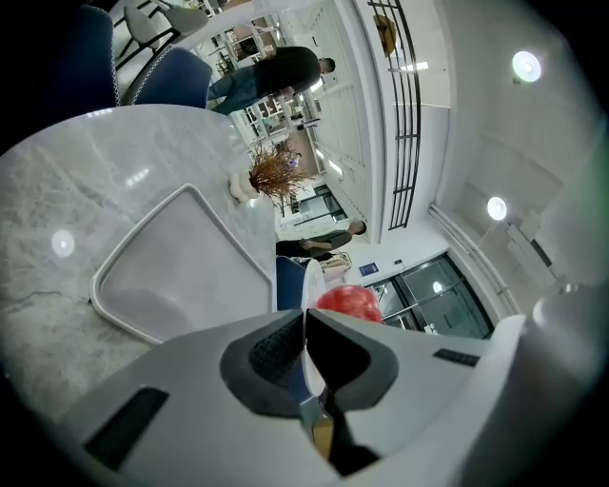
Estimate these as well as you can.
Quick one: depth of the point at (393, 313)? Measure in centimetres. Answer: 280.0
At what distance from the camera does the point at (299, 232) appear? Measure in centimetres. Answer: 450.2
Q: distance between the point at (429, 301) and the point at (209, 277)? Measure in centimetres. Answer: 433.5
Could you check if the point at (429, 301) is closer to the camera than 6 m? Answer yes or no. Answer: yes
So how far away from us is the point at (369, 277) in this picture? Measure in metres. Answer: 3.322
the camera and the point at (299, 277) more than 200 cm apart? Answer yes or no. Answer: no
